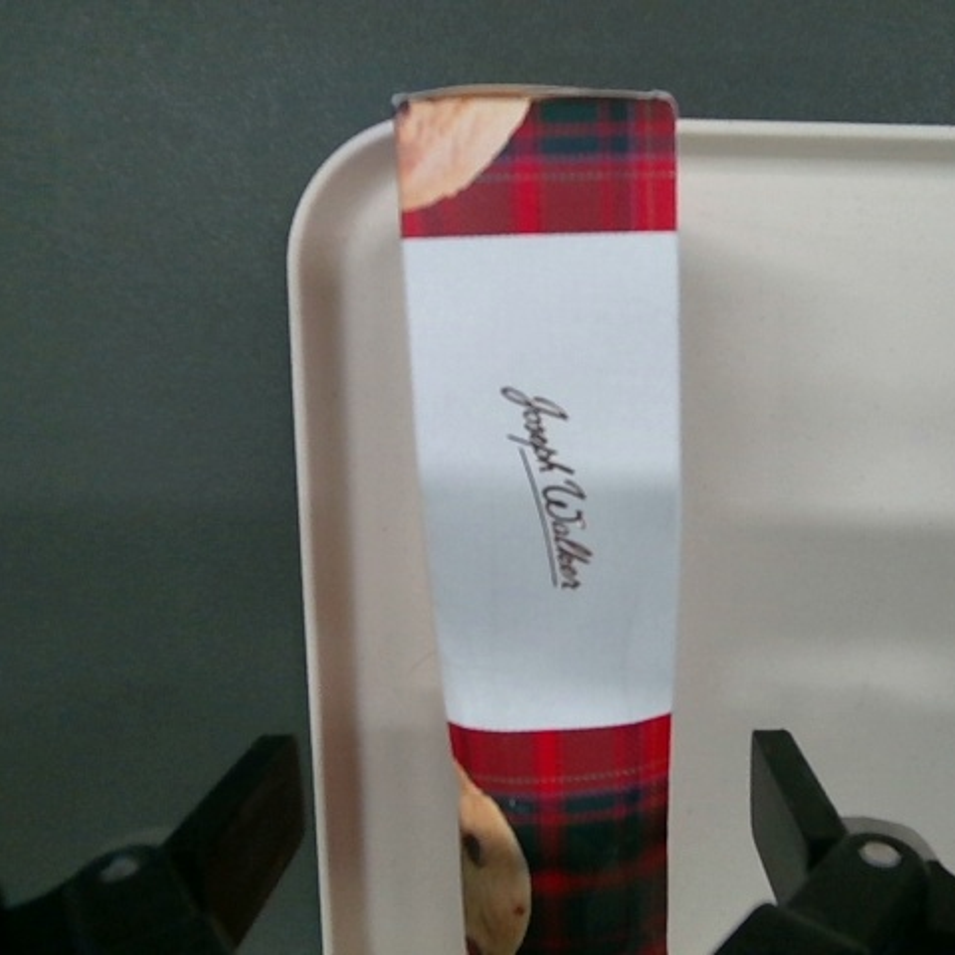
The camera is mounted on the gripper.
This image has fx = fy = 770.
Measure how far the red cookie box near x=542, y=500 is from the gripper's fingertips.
The distance separating the red cookie box near x=542, y=500 from the fingertips is 2.8 inches.
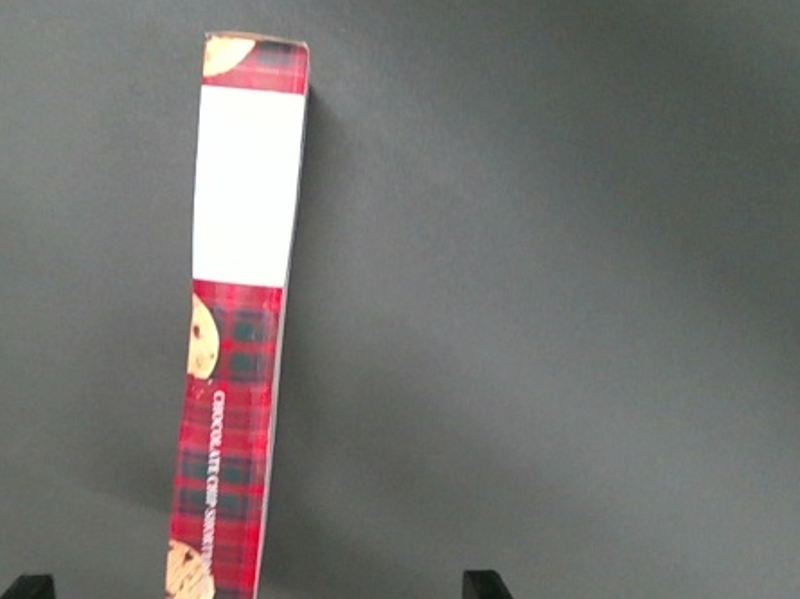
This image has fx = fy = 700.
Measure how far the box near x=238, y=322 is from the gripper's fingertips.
The distance separating the box near x=238, y=322 from the fingertips is 5.1 inches.
